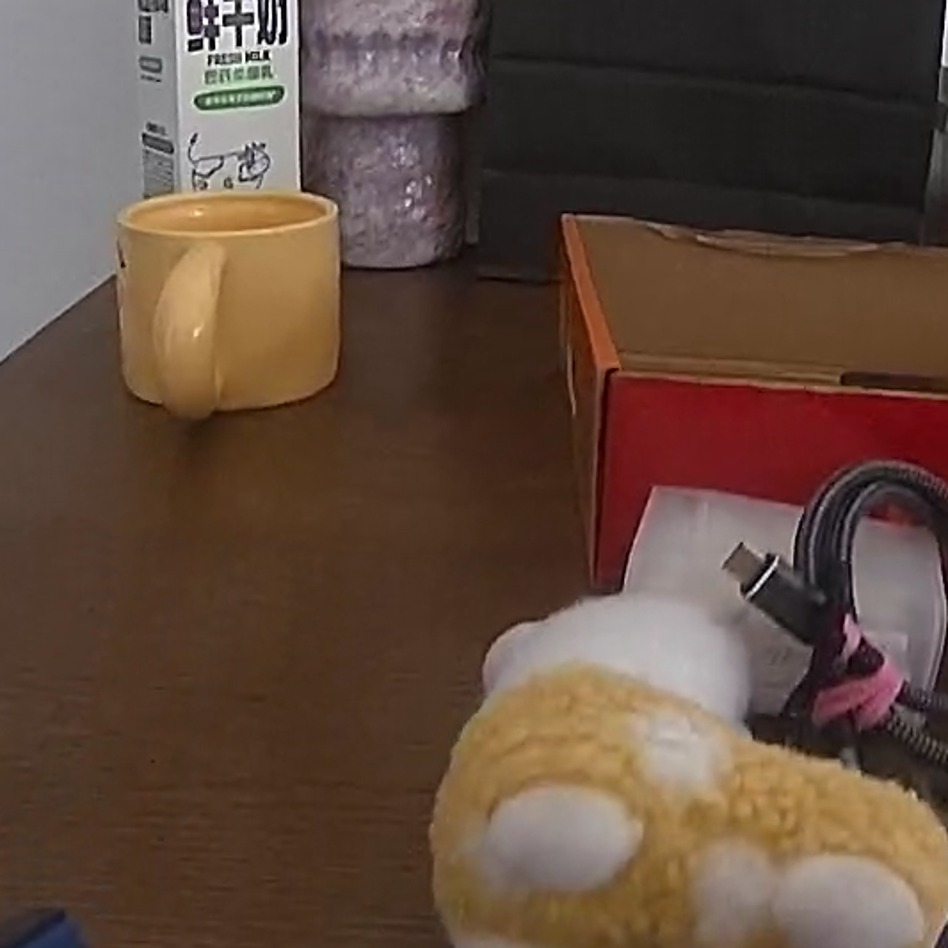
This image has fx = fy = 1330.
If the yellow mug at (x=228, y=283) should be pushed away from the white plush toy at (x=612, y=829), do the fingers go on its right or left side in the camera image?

right

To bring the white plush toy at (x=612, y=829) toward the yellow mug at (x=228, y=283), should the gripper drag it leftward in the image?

yes

